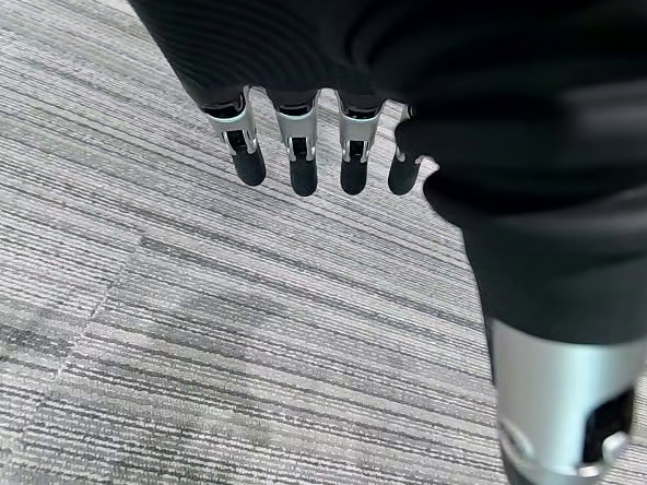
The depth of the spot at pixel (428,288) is 359 millimeters.
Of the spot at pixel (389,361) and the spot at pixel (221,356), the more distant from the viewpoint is the spot at pixel (389,361).
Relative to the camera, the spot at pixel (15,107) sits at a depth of 288 millimeters.
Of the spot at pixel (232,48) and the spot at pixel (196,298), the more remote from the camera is the spot at pixel (196,298).
